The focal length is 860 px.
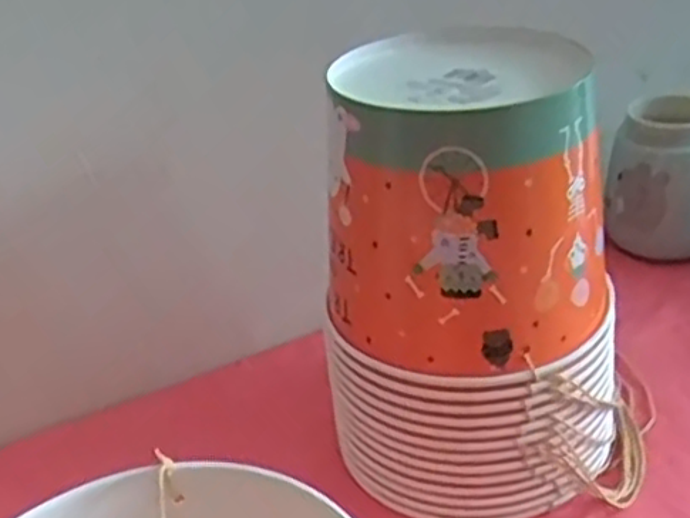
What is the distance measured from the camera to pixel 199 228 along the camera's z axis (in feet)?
1.94

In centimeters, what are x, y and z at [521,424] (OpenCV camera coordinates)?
(8.9, 8.4, 43.4)

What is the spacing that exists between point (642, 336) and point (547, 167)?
260mm

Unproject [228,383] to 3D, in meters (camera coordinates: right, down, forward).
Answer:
(-0.081, 0.087, 0.606)

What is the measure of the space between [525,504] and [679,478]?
0.09 metres

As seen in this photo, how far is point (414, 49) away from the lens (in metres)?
0.48

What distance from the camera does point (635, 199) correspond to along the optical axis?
2.180 ft

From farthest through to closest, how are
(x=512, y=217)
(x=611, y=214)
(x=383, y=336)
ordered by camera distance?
(x=611, y=214) > (x=383, y=336) > (x=512, y=217)

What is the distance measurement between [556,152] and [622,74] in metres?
0.37

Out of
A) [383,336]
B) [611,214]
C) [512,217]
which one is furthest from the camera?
[611,214]

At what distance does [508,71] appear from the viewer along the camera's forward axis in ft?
1.41

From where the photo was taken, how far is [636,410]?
528 mm

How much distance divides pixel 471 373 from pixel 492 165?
10.4cm

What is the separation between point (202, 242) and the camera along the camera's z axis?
23.44 inches

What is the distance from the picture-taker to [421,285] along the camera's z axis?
1.335 ft

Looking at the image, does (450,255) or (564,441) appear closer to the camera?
(450,255)

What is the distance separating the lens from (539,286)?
0.41 meters

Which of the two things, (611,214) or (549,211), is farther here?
(611,214)

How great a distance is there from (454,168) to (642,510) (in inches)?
8.90

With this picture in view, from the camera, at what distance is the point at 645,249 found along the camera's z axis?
68.8 centimetres

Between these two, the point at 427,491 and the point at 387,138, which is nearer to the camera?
the point at 387,138

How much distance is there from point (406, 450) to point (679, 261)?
32.6 cm

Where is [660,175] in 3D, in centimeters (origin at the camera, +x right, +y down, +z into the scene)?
(23.5, -6.2, 63.5)
